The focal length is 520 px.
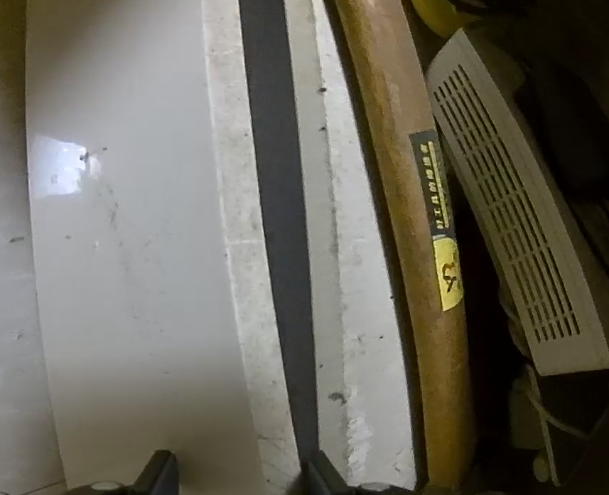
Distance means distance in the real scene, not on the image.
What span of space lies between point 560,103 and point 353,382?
5.35 inches

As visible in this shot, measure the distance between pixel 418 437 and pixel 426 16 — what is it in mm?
176

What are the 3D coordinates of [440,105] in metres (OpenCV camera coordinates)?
(0.057, -0.060, 0.209)

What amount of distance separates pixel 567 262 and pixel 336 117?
0.094m

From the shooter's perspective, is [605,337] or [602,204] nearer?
[605,337]

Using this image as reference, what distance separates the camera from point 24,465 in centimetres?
24.9

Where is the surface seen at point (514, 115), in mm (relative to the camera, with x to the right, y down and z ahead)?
(80, -52, 187)

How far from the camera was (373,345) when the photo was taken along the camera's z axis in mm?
170

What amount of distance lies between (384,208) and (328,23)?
64 mm

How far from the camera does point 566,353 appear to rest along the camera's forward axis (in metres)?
0.173

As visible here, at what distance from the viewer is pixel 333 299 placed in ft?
0.511

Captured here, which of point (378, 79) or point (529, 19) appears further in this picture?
point (529, 19)

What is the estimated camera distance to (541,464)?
0.660 ft

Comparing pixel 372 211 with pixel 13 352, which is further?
pixel 13 352

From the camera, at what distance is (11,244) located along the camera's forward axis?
0.845 feet

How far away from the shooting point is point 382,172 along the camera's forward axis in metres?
0.167

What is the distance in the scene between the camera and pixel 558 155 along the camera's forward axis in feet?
0.603

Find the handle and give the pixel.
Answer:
[411,225]
